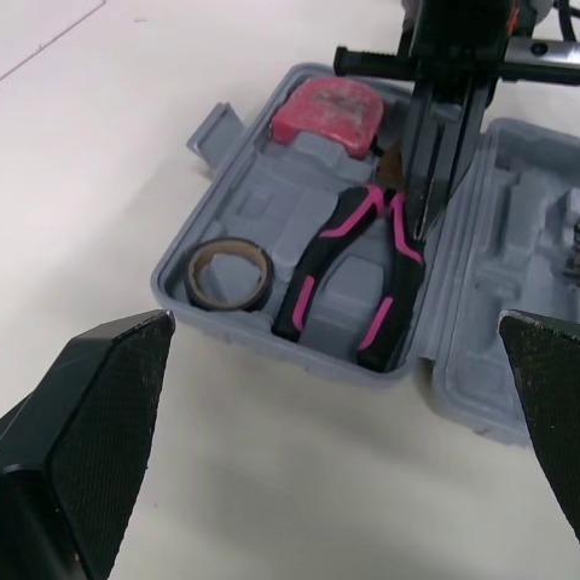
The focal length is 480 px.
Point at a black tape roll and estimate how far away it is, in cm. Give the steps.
Position in the image: (230, 247)
Edge pixels: (186, 274), (272, 274)
Span in the image = 272 - 186 = 86 px
Physical span ≈ 4.0 cm
Distance from the camera = focal length · physical span / span in the image = 480 · 4.0 / 86 = 22.3 cm
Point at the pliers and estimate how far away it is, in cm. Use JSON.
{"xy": [361, 204], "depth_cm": 24.4}
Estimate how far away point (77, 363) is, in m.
0.070
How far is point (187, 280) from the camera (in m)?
0.219
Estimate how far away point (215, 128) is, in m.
0.256
